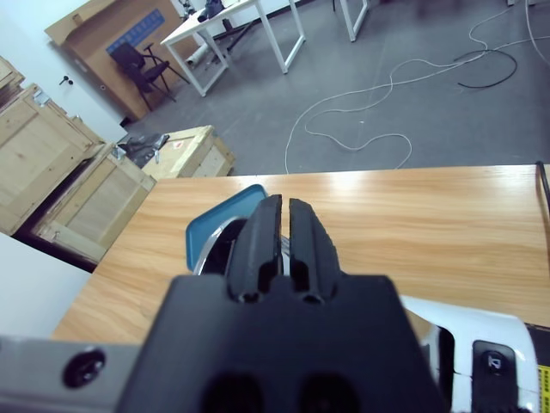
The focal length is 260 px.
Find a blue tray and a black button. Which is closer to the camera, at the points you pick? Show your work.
Blue tray: at (241, 204), depth ≈ 63.8 cm
Black button: at (493, 360), depth ≈ 13.4 cm
Depths: 13.4 < 63.8
Answer: black button
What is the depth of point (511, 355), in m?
0.133
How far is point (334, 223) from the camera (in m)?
0.494
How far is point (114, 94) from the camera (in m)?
3.512
